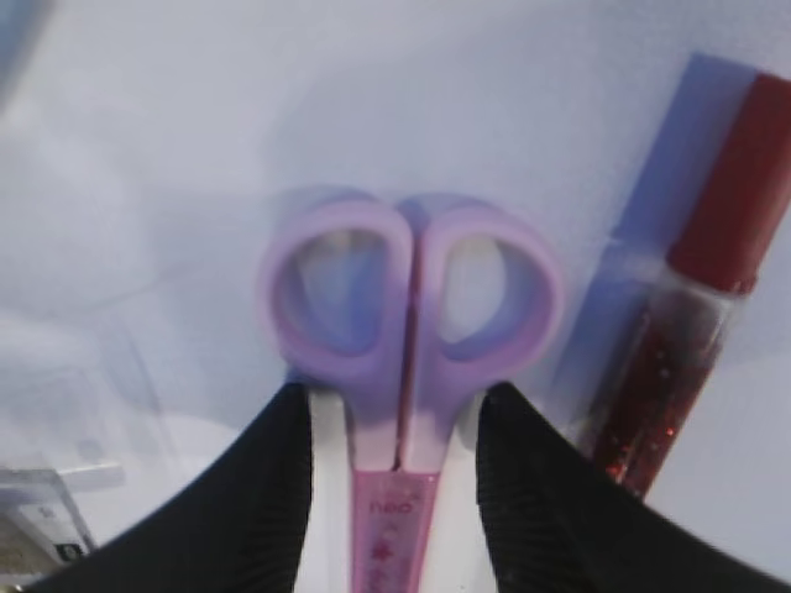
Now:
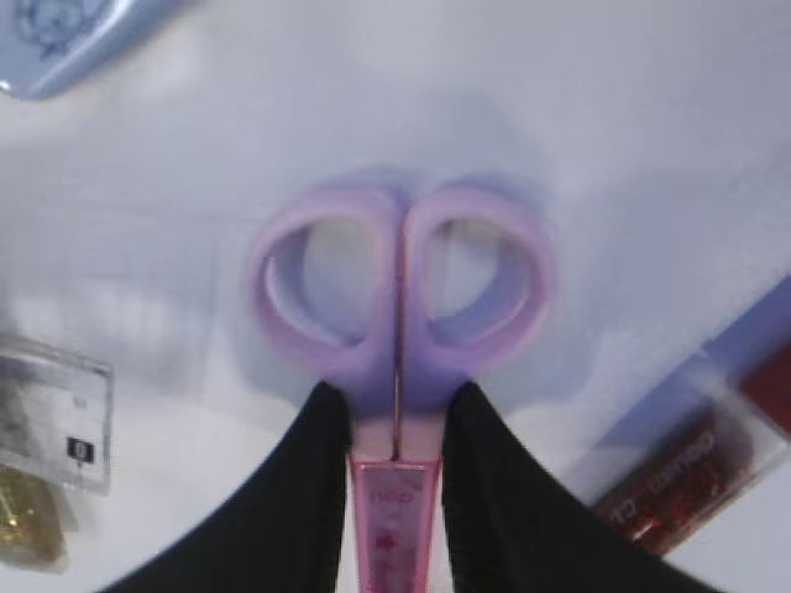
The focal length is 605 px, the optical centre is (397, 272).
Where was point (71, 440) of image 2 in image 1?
[58, 546]
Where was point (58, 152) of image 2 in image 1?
out of view
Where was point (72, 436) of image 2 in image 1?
[57, 543]
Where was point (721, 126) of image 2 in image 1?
[514, 22]
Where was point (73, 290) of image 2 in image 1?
[20, 411]
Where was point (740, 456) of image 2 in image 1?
[690, 333]
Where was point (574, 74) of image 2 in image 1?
[347, 35]
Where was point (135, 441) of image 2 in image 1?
hidden
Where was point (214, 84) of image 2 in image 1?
[36, 183]
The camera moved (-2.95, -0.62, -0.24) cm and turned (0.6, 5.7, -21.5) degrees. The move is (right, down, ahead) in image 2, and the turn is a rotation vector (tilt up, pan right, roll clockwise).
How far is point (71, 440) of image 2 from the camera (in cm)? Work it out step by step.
Match in image 1: (58, 546)
Lens distortion: small
Without the rotation = (58, 546) rotated by (-0.6, -5.7, 21.5) degrees = (-113, 407)
Disparity in x = -113 - 71 = -184 px
Pixels from centre = -113 - 397 = -510 px
Depth = (focal length * move right - pixels from centre * move ahead) / disparity = (605 * (-2.95) - (-510) * (-0.24)) / (-184) = (-1784.75 - 122.4) / (-184) = -1907.15 / (-184) = 10.4 cm
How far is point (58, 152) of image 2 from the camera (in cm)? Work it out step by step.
Match in image 1: out of view, so can't triangulate
Depth ≈ 10.0 cm
